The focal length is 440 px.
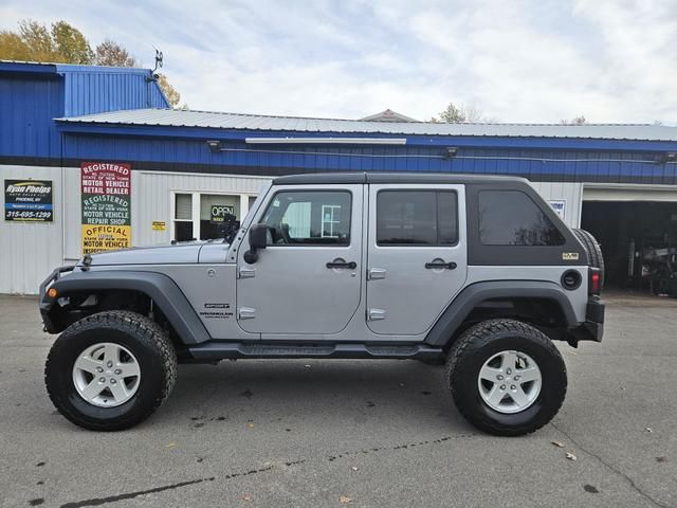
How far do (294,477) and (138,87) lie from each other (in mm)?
13107

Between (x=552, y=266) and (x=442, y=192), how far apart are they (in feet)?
3.57

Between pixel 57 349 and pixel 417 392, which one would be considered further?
pixel 417 392

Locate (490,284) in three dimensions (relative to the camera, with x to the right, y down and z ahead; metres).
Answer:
(1.25, 0.25, 3.58)

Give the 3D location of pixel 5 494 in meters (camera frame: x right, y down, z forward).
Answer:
(-1.99, 1.44, 2.61)

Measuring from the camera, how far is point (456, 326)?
3566 millimetres

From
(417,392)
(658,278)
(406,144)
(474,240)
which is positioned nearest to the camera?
(474,240)

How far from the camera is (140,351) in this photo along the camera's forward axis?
3.39 metres

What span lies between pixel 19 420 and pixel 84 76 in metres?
9.23

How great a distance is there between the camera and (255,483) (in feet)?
9.14

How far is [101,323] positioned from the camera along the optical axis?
3434 millimetres

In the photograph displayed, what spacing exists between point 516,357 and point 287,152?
24.0 feet

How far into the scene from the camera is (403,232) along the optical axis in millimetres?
3674

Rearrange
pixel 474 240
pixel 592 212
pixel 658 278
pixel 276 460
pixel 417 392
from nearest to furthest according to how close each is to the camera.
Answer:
pixel 276 460, pixel 474 240, pixel 417 392, pixel 658 278, pixel 592 212

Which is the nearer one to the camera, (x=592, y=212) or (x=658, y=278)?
(x=658, y=278)

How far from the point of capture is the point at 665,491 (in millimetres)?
2754

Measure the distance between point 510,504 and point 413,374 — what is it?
2385 mm

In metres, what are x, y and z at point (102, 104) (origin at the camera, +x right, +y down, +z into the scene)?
(-5.93, -3.75, 10.93)

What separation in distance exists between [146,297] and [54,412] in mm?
1226

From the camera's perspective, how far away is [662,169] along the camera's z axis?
9.96 meters

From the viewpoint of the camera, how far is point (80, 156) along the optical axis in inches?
366

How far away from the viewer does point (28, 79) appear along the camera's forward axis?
9281 mm

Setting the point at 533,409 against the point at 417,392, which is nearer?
the point at 533,409
